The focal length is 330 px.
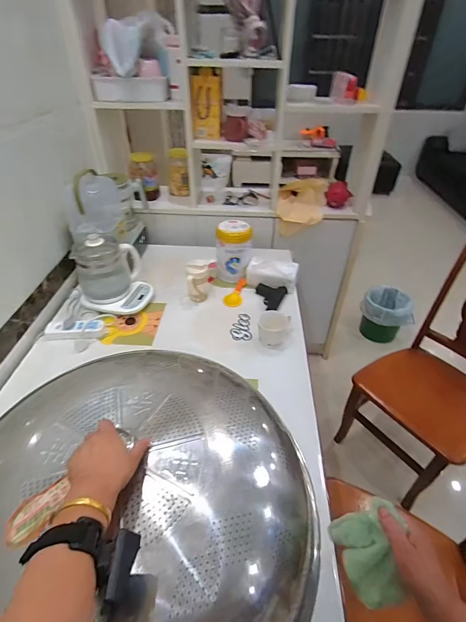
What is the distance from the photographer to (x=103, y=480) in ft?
1.363

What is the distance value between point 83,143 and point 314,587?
1.478 m

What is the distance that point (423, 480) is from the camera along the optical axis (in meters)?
1.246

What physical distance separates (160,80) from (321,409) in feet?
5.365

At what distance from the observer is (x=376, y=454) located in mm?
1476

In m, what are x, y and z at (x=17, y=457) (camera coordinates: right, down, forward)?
(-0.340, 0.230, 0.522)

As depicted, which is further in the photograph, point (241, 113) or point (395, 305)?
point (395, 305)

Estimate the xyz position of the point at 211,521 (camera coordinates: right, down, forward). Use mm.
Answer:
(-31, 299, 470)

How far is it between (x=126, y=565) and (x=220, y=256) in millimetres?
943

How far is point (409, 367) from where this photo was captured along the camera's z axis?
4.164 ft

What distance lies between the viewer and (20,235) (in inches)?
32.39

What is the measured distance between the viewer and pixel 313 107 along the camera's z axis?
135.0 centimetres

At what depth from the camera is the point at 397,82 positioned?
1141 millimetres

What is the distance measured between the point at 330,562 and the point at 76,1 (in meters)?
1.671

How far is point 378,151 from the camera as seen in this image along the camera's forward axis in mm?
1286

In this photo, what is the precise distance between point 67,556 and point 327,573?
440mm

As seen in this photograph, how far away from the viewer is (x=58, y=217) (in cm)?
98.9

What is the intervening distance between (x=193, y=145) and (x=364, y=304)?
1.405m

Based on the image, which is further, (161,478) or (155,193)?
(155,193)

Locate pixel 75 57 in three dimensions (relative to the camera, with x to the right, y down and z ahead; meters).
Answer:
(-0.525, -0.846, 1.106)

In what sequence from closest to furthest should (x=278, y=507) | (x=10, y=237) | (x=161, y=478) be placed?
(x=161, y=478)
(x=278, y=507)
(x=10, y=237)

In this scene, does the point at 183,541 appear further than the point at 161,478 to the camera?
No

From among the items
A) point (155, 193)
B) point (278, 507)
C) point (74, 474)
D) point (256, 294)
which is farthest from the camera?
point (155, 193)
